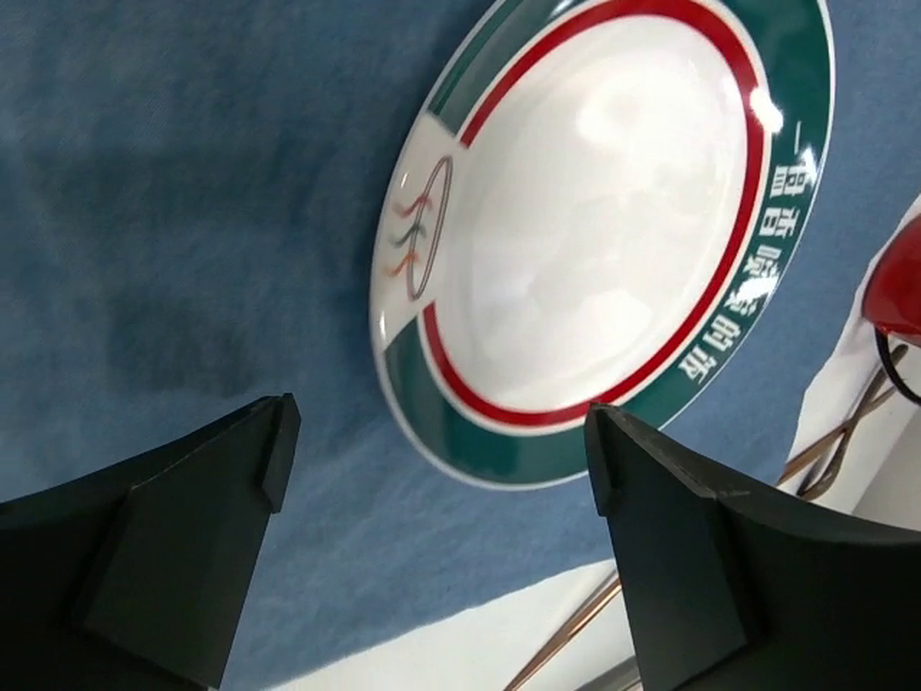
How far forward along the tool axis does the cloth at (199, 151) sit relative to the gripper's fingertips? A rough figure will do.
about 3 cm
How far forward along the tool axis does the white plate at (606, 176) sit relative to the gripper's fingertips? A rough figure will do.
about 9 cm
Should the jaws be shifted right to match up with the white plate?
yes
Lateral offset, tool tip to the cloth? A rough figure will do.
left 5 cm
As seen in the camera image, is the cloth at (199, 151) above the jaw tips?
yes
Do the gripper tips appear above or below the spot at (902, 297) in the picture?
below
